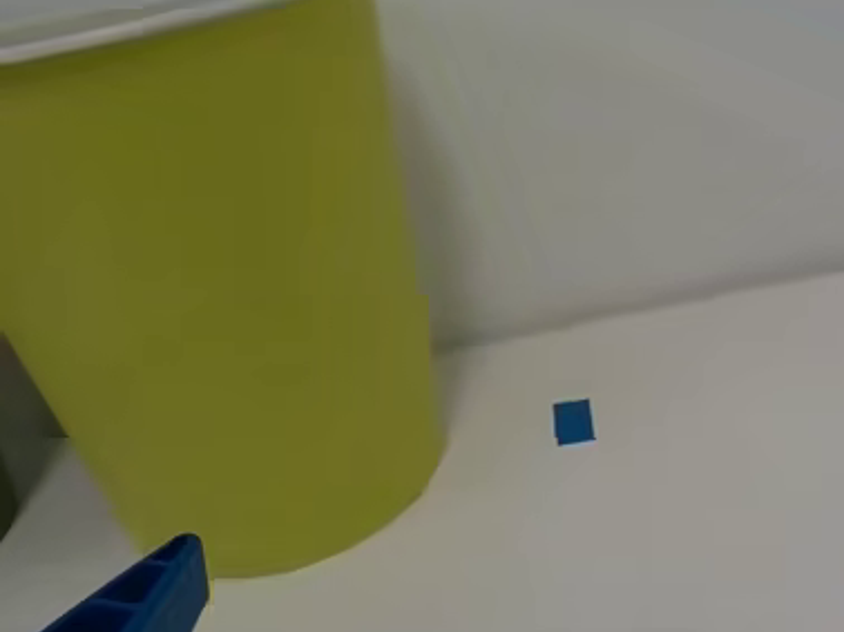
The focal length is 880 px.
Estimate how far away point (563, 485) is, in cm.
39.6
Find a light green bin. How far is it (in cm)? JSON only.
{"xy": [211, 273], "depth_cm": 31.1}
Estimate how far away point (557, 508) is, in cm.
38.4
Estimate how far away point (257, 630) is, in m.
0.350
